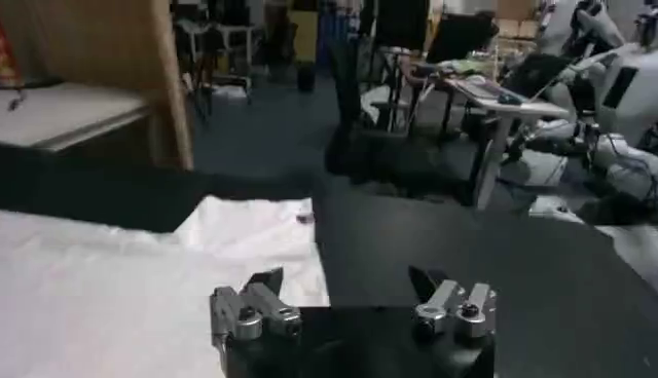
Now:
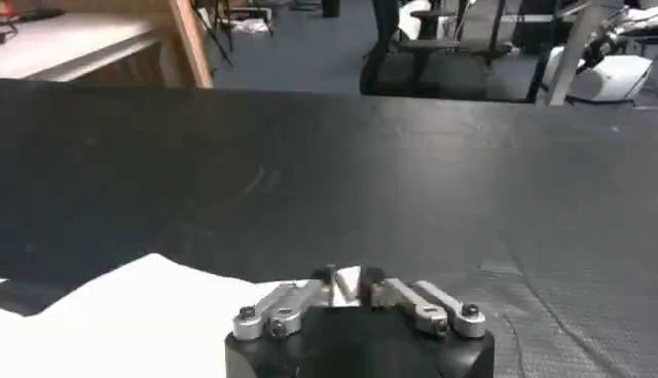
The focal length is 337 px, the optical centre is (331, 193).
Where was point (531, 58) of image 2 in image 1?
[474, 144]
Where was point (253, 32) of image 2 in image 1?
[231, 98]
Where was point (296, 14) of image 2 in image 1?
[274, 86]
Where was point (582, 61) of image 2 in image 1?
[506, 155]
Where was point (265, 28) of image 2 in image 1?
[244, 95]
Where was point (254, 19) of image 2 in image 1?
[234, 85]
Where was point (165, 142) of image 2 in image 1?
[158, 216]
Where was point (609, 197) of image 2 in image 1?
[460, 275]
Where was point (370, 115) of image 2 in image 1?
[316, 205]
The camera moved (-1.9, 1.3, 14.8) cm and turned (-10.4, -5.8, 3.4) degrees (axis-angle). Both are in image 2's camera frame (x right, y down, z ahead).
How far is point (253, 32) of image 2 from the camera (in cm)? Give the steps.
Match in image 1: (231, 98)
Lens distortion: small
Corrected for the turn = (231, 98) rotated by (10.4, 5.8, -3.4) degrees = (254, 37)
Shift in y = 37 - 32 = 5 px, too small to triangulate
Estimated depth: about 426.7 cm
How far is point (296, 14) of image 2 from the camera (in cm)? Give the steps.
Match in image 1: (274, 86)
Lens distortion: small
Corrected for the turn = (274, 86) rotated by (10.4, 5.8, -3.4) degrees = (297, 19)
Shift in y = 19 - 14 = 5 px, too small to triangulate
Estimated depth: about 513.3 cm
